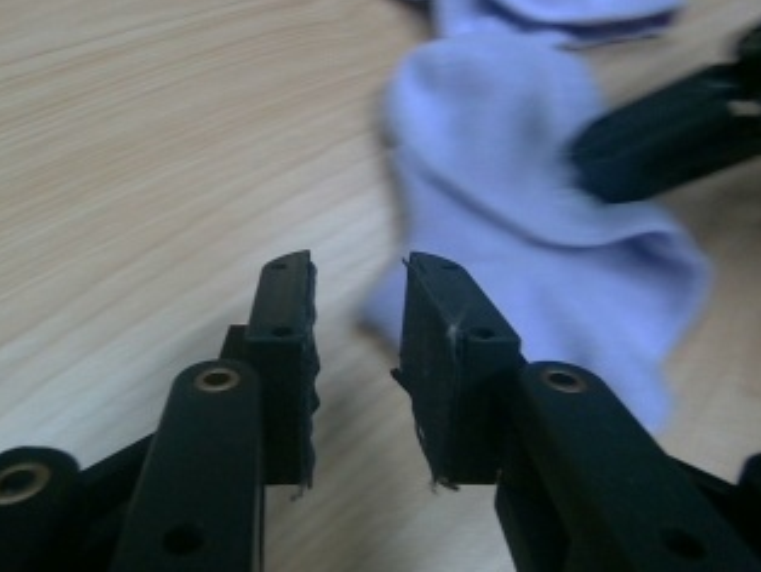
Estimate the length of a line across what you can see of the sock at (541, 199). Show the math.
Actual size ~ 11.2 cm
Edge pixels: (395, 79), (689, 321)
Apparent size = sqrt((689 - 395)**2 + (321 - 79)**2) = 381 px
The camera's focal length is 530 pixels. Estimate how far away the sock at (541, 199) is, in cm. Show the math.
Distance = focal length * actual size / apparent size = 530 * 11.2 / 381 = 15.6 cm
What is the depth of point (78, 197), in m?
0.15
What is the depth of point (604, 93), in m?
0.19
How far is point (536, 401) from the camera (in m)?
0.06
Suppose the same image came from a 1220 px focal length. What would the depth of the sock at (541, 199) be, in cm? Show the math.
Distance = focal length * actual size / apparent size = 1220 * 11.2 / 381 = 35.9 cm
